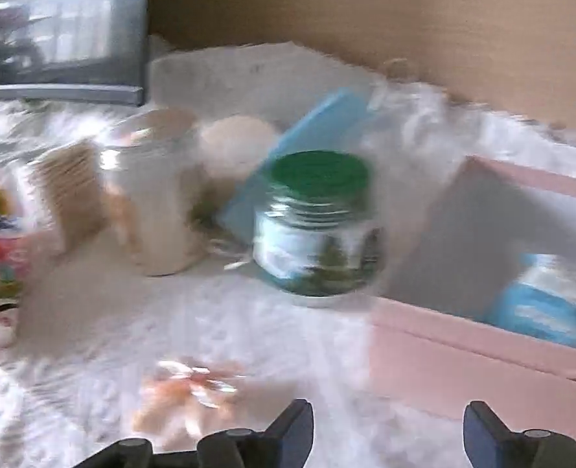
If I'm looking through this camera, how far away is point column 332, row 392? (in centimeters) 25.0 cm
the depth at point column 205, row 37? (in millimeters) 517 mm
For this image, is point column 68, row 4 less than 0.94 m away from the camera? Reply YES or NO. YES
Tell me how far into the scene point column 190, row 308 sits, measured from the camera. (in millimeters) 313 mm
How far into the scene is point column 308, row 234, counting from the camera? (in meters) 0.279 m
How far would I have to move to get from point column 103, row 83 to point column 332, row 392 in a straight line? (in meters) 0.363 m
